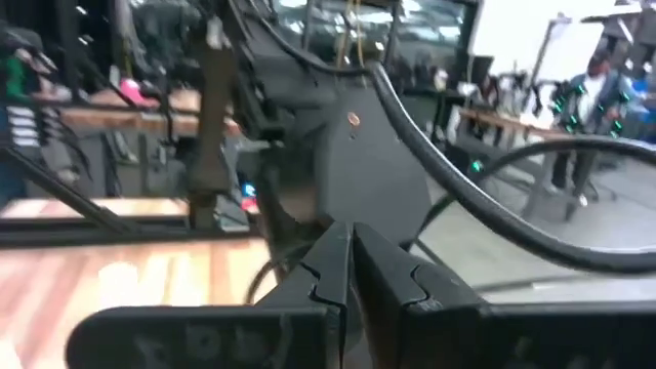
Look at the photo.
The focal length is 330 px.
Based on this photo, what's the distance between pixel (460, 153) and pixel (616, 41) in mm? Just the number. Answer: 1753
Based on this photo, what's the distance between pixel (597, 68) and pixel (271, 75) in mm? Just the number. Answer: 4061
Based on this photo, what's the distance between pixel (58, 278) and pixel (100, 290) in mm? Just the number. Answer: 71
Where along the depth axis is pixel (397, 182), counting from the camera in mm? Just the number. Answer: 160
